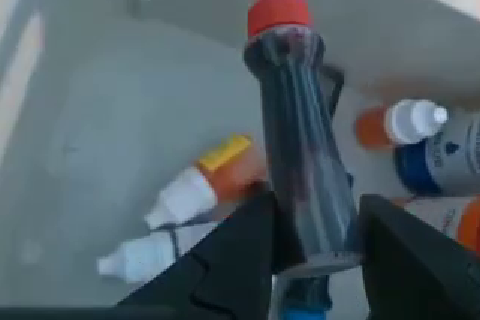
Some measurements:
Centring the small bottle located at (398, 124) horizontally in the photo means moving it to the left.
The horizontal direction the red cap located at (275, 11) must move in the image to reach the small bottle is right.
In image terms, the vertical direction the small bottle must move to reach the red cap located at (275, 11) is up.
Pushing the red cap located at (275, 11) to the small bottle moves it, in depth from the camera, farther
